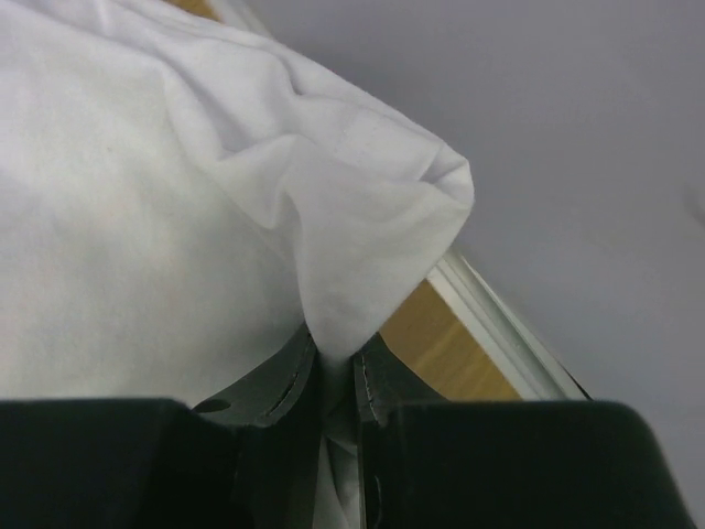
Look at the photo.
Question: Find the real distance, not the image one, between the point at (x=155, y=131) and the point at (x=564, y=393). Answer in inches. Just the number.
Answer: 8.5

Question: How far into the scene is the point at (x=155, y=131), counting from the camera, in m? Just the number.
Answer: 0.161

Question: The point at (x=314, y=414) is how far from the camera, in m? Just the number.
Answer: 0.105

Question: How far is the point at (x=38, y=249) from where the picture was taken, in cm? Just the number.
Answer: 14.3

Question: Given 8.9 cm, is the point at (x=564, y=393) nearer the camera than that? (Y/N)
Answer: N

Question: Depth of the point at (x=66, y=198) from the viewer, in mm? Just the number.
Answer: 151

